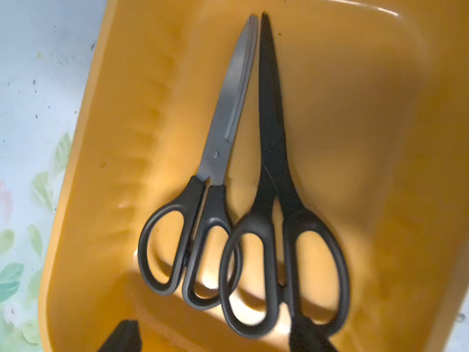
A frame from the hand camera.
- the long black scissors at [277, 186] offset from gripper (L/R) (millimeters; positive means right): +41
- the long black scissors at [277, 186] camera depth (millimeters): 165
